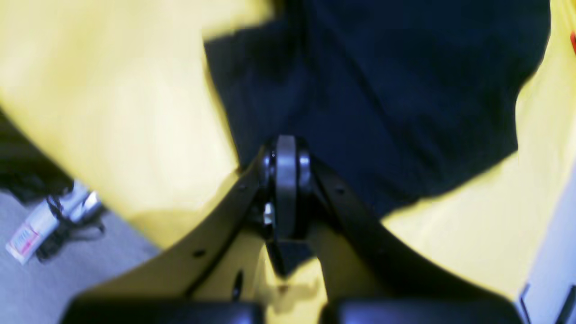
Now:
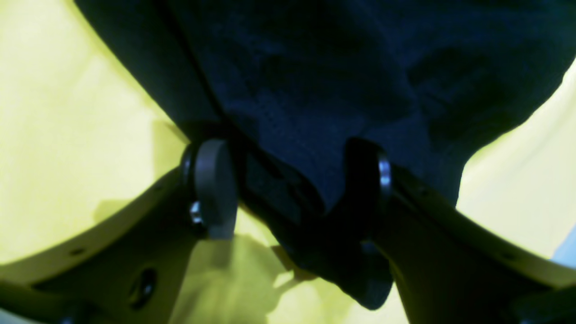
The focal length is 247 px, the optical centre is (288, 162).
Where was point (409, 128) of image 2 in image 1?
[433, 131]
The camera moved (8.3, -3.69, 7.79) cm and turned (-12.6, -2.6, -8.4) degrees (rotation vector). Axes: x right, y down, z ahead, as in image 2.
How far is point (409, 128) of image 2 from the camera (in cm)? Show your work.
Same point in image 1: (433, 131)
Lens distortion: small
Corrected for the turn = (433, 131) rotated by (12.6, 2.6, 8.4) degrees = (463, 96)
Parallax in x = 463 − 409 = 54 px
Pixels from centre = 463 − 288 = 175 px
Depth = (focal length × move right − pixels from centre × move ahead) ÷ parallax = (247 × 8.3 − 175 × 7.79) ÷ 54 = (2050.1 − 1363.25) ÷ 54 = 686.85 ÷ 54 = 12.7 cm
